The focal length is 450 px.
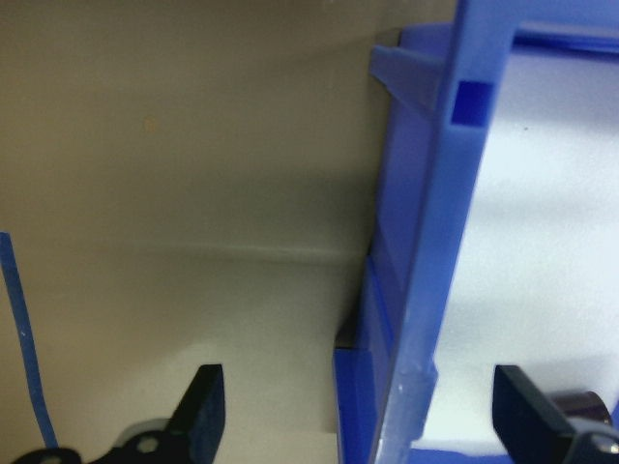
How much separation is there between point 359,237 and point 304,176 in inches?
1.95

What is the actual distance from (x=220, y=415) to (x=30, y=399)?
0.839 ft

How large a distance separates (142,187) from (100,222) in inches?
1.40

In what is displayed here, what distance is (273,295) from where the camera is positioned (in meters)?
0.281

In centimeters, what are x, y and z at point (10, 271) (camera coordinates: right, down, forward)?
(-18.5, 2.4, 27.2)

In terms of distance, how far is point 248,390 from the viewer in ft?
1.026

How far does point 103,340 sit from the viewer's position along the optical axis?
295 mm

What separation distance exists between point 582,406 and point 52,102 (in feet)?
1.238

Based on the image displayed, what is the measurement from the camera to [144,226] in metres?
0.261

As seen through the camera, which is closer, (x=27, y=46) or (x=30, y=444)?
(x=27, y=46)

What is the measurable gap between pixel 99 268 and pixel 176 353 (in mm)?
76

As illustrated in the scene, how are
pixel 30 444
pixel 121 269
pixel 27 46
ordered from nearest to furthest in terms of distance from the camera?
pixel 27 46 → pixel 121 269 → pixel 30 444

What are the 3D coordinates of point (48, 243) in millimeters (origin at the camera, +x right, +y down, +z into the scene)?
(-157, 6, 265)

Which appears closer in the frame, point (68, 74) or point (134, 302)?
point (68, 74)

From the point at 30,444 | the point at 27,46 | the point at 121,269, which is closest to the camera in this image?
the point at 27,46

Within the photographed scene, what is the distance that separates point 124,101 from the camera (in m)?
0.231

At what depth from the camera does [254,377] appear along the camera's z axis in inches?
12.14

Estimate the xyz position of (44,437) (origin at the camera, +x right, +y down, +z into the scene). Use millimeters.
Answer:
(-201, 153, 332)

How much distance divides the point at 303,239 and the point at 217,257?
5.3 centimetres

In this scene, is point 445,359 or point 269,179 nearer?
point 269,179

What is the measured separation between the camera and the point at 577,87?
22.3 cm

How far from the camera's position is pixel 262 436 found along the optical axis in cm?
33.3

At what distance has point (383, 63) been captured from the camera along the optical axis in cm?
19.6
